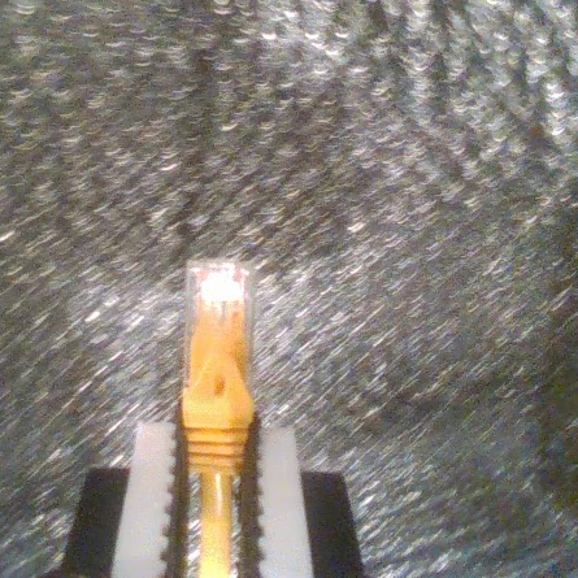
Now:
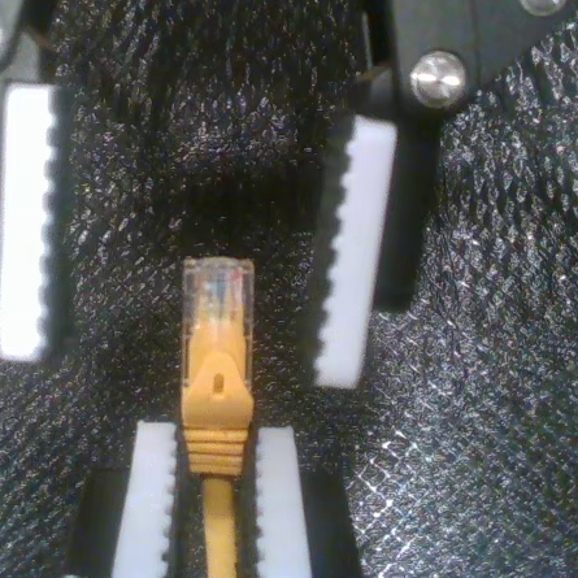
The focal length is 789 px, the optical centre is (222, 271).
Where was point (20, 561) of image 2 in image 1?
out of view
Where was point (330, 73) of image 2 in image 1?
out of view
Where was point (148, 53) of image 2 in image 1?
out of view
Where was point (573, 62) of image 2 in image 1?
out of view
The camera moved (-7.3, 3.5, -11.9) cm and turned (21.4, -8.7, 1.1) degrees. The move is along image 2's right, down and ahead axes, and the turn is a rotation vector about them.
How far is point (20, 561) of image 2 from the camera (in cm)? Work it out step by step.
Same point in image 1: out of view, so can't triangulate
Depth by eye ≈ 37.3 cm
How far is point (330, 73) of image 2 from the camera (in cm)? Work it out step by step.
Same point in image 1: out of view, so can't triangulate
Depth by eye ≈ 38.1 cm
